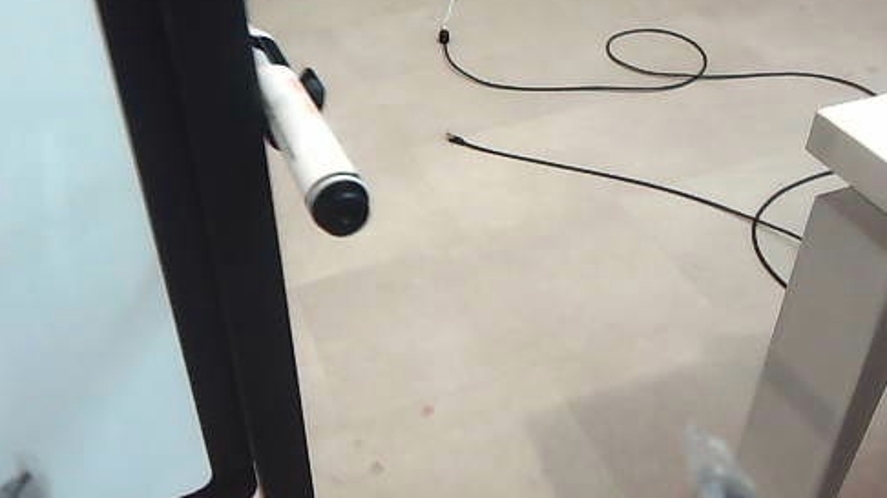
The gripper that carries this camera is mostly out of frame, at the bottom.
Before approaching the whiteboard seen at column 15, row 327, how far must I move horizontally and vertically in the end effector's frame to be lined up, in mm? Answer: left 127, down 98
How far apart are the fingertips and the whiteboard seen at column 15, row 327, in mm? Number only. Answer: 206
